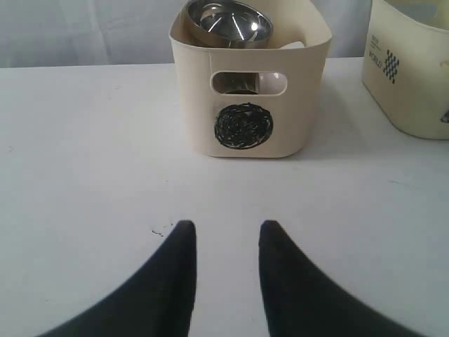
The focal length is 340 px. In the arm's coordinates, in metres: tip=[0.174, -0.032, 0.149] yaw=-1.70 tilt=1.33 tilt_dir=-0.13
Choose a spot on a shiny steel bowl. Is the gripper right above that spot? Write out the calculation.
Shiny steel bowl: pixel (219, 24)
Where the gripper would land: below the picture
Gap right in the picture: about -0.008 m
Gap up in the picture: about 0.418 m
Picture right, in the arm's axes = (cos(yaw), sin(yaw)) = (cos(-1.70), sin(-1.70)) = (-0.129, -0.992)
Picture up, in the arm's axes = (-sin(yaw), cos(yaw)) = (0.992, -0.129)
Move = gap right * picture right + gap up * picture up = -0.008 * (-0.129, -0.992) + 0.418 * (0.992, -0.129) = (0.416, -0.046) m
Target = tip + move = (0.174, -0.032) + (0.416, -0.046) = (0.590, -0.078) m
Length of the move = sqrt(0.416^2 + (-0.046)^2) = 0.419 m
Lined up (within 0.02 m)? 0.419 >= 0.02, so no
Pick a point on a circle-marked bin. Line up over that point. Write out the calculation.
Circle-marked bin: pixel (267, 124)
Where the gripper would land: below the picture
Gap right in the picture: about 0.050 m
Gap up in the picture: about 0.259 m
Picture right, in the arm's axes = (cos(yaw), sin(yaw)) = (cos(-1.70), sin(-1.70)) = (-0.129, -0.992)
Picture up, in the arm's axes = (-sin(yaw), cos(yaw)) = (0.992, -0.129)
Move = gap right * picture right + gap up * picture up = 0.050 * (-0.129, -0.992) + 0.259 * (0.992, -0.129) = (0.250, -0.083) m
Target = tip + move = (0.174, -0.032) + (0.250, -0.083) = (0.424, -0.115) m
Length of the move = sqrt(0.250^2 + (-0.083)^2) = 0.263 m
Already lined up (within 0.02 m)? 0.263 >= 0.02, so no
